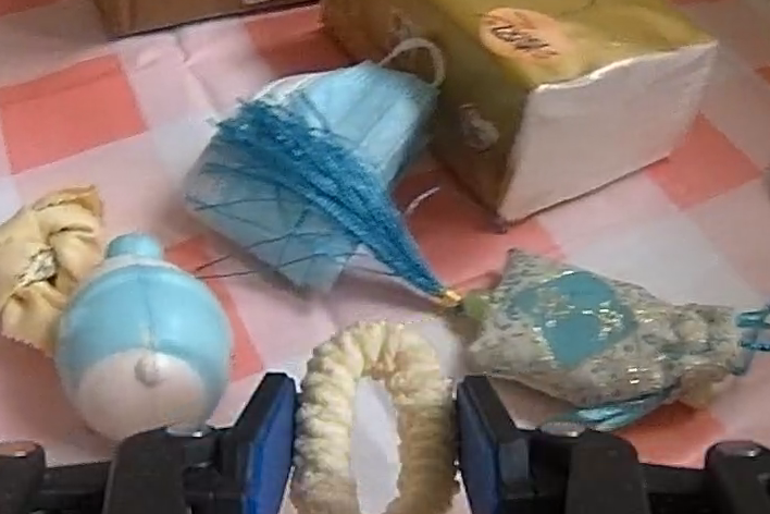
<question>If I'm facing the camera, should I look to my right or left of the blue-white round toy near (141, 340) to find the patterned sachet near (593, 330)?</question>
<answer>left</answer>
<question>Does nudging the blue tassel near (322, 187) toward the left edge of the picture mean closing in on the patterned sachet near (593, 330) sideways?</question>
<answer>no</answer>
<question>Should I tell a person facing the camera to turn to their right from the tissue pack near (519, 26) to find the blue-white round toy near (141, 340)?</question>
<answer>yes</answer>
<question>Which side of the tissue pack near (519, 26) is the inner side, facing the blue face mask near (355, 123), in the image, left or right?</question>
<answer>left</answer>
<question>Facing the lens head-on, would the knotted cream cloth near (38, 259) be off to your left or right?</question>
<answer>right</answer>
